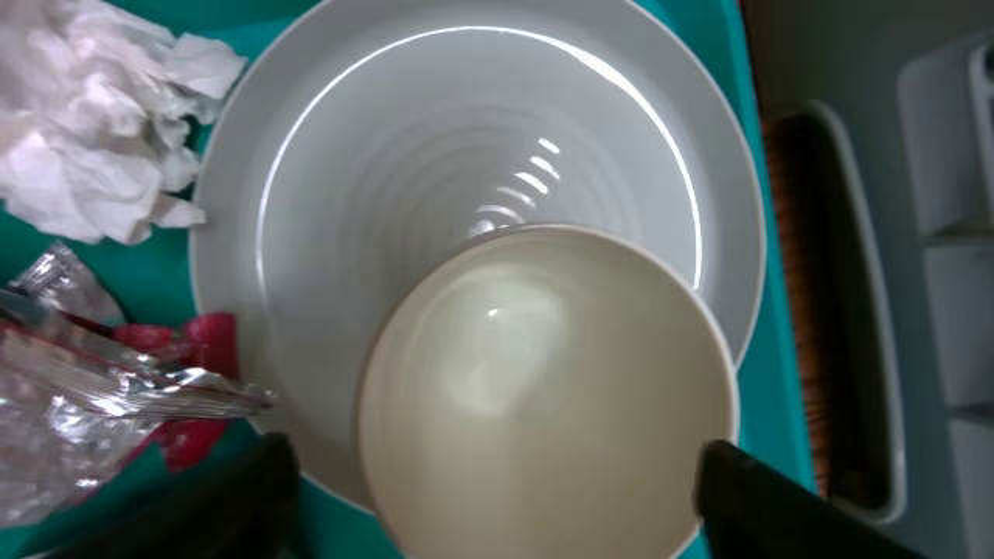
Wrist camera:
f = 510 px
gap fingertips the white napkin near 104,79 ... 15.1 cm
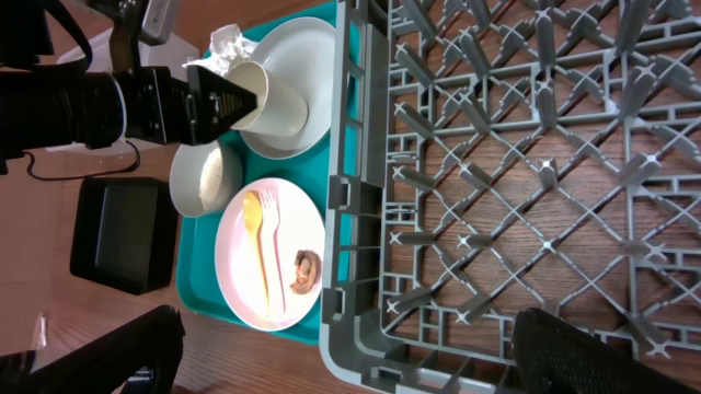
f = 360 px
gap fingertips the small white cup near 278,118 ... 34.1 cm
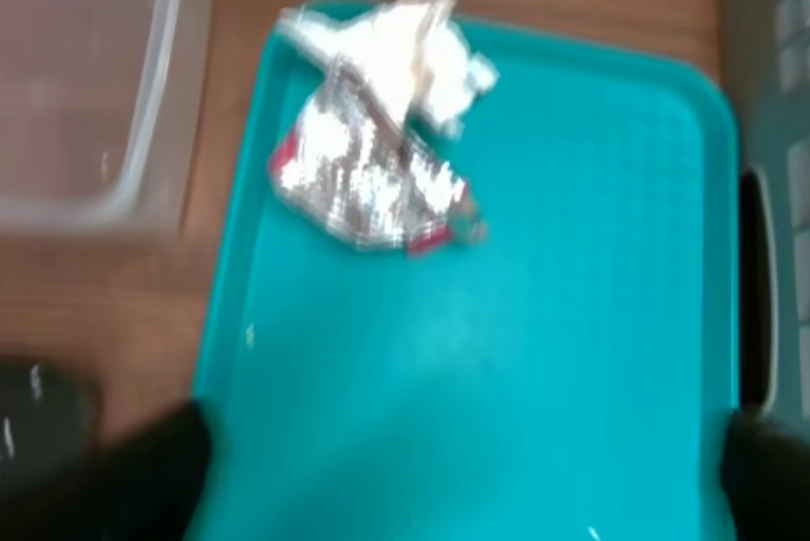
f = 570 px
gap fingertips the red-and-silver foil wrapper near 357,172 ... 21.6 cm
